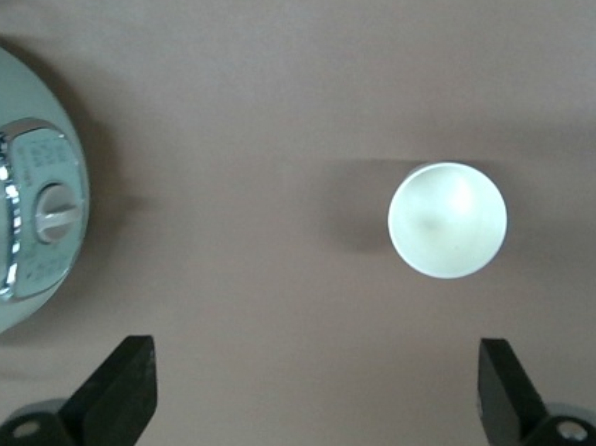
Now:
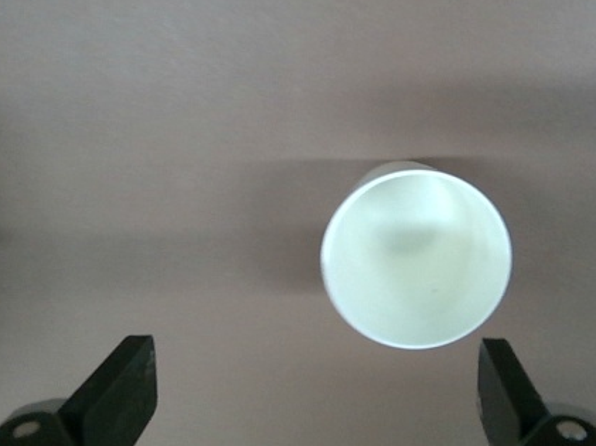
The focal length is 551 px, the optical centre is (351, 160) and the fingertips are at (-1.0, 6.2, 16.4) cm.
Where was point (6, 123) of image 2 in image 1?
[165, 127]
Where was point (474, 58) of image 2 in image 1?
[489, 93]
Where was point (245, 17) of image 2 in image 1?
[333, 61]
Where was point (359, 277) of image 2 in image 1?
[407, 238]
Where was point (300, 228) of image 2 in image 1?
[365, 206]
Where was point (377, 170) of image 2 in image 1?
[419, 167]
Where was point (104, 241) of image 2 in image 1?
[227, 211]
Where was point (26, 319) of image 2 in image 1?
[169, 265]
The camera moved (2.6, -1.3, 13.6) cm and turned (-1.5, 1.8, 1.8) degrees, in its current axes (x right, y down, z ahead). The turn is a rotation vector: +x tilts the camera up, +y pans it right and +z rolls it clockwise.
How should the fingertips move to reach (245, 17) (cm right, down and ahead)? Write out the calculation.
Same point in image 1: (333, 61)
Lens distortion: small
Without the rotation = (333, 61) rotated by (1.5, -1.8, -1.8) degrees = (312, 47)
Shift in x = 312 - 245 = 67 px
Pixels from centre = 312 - 351 = -39 px
Depth = (focal length * move right - pixels from centre * move ahead) / shift = (551 * 2.6 - (-39) * 13.6) / 67 = (1432.6 - (-530.4)) / 67 = 1963 / 67 = 29.3 cm
Right of the camera = (x - centre x) * depth / focal length = (245 - 351) * 29.3 / 551 = -5.6 cm
Down from the camera = (y - centre y) * depth / focal length = (17 - 160) * 29.3 / 551 = -7.6 cm
From the fingertips = (right, down, depth) - fingertips = (-5.6, -7.6, 29.3) - (-1.0, 6.2, 16.4) = (-4.6, -13.8, 12.9) cm
Is that point where the fingertips would close? no
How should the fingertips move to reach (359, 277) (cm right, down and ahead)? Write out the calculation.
Same point in image 1: (407, 238)
Lens distortion: small
Without the rotation = (407, 238) rotated by (1.5, -1.8, -1.8) degrees = (392, 222)
Shift in y = 222 - 277 = -55 px
Pixels from centre = 222 - 160 = 62 px
Depth = (focal length * move down - pixels from centre * move ahead) / shift = (551 * (-1.3) - 62 * 13.6) / (-55) = (-716.3 - 843.2) / (-55) = -1559.5 / (-55) = 28.4 cm
Right of the camera = (x - centre x) * depth / focal length = (359 - 351) * 28.4 / 551 = 0.4 cm
Down from the camera = (y - centre y) * depth / focal length = (277 - 160) * 28.4 / 551 = 6.0 cm
From the fingertips = (right, down, depth) - fingertips = (0.4, 6.0, 28.4) - (-1.0, 6.2, 16.4) = (1.4, -0.2, 12.0) cm
Is that point where the fingertips would close? no
